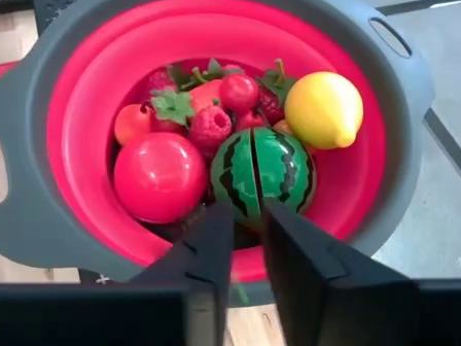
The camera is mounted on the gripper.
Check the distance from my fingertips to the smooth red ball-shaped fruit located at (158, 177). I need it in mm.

It's 84 millimetres.

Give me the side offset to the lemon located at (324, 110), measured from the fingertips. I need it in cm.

It comes to 4.6 centimetres right.

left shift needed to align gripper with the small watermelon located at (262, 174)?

no

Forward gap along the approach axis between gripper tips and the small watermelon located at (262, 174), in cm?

Roughly 5.9 centimetres ahead of the tips.

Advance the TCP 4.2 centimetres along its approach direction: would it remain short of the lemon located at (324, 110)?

yes

